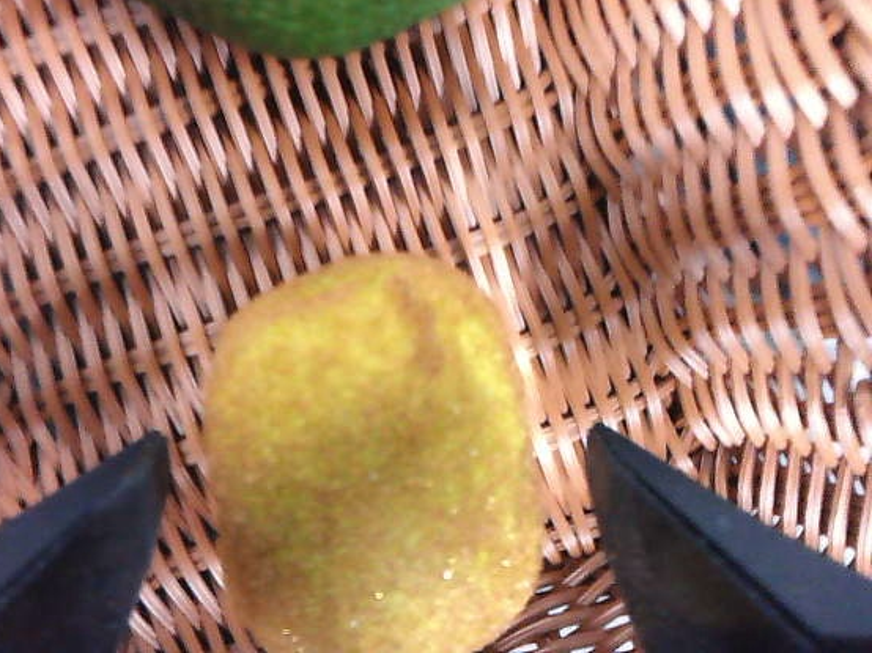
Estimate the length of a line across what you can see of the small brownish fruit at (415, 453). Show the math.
True size: about 4.9 cm
Endpoints: (210, 482), (529, 438)
Size in the image = sqrt((529 - 210)^2 + (482 - 438)^2) = 322 px
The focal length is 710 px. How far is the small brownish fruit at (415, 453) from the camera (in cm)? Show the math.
Depth = focal length * true size / size in the image = 710 * 4.9 / 322 = 10.8 cm
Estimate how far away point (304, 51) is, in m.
0.118
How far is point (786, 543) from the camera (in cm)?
8.3
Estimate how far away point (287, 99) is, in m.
0.146
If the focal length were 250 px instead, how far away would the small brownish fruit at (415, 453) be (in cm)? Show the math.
Depth = focal length * true size / size in the image = 250 * 4.9 / 322 = 3.8 cm
